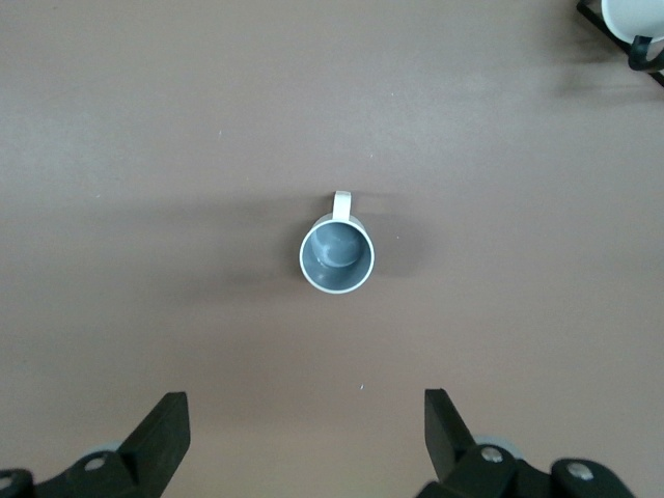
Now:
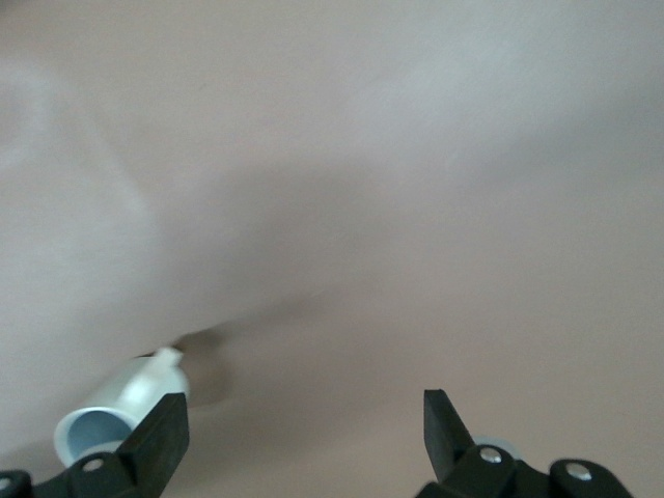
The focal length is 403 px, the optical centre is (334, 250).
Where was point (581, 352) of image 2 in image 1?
[280, 312]
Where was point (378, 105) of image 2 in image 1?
[180, 71]
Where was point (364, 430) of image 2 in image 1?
[105, 317]
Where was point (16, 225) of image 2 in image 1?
out of view
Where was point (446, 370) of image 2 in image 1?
[178, 291]
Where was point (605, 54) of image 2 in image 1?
[342, 99]
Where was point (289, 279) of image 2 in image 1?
[80, 175]
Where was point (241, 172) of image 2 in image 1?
[67, 79]
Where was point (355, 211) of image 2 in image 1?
[143, 141]
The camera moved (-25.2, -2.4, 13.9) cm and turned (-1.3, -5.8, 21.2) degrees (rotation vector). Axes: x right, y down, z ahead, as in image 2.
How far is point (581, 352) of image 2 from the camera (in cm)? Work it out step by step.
Same point in image 1: (280, 312)
Lens distortion: small
Without the rotation = (280, 312) rotated by (1.3, 5.8, -21.2) degrees = (344, 310)
Disparity in x = 344 - 581 = -237 px
Pixels from centre = 344 - 334 = 10 px
Depth = (focal length × move right - pixels from centre × move ahead) / disparity = (403 × (-25.2) - 10 × 13.9) / (-237) = (-10155.6 - 139) / (-237) = -10294.6 / (-237) = 43.4 cm
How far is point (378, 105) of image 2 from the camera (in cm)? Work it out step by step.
Same point in image 1: (180, 71)
Lens distortion: small
Without the rotation = (180, 71) rotated by (1.3, 5.8, -21.2) degrees = (170, 126)
Disparity in x = 170 - 378 = -208 px
Pixels from centre = 170 - 334 = -164 px
Depth = (focal length × move right - pixels from centre × move ahead) / disparity = (403 × (-25.2) - (-164) × 13.9) / (-208) = (-10155.6 - (-2279.6)) / (-208) = -7876 / (-208) = 37.9 cm
